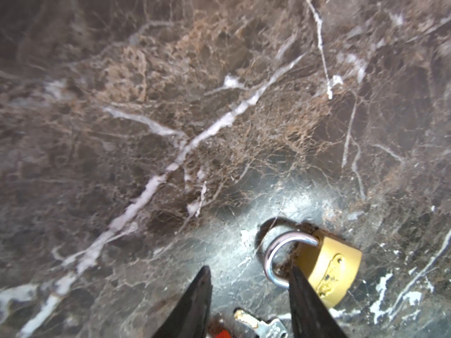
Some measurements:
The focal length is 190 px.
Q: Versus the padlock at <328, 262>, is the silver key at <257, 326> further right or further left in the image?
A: left
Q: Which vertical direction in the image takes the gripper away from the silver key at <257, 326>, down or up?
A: up
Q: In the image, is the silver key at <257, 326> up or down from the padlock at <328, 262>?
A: down
